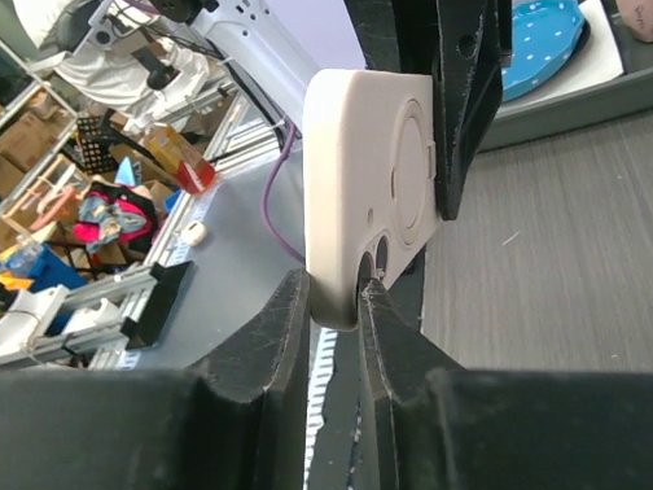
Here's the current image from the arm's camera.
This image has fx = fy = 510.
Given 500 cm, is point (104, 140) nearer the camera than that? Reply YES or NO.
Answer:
YES
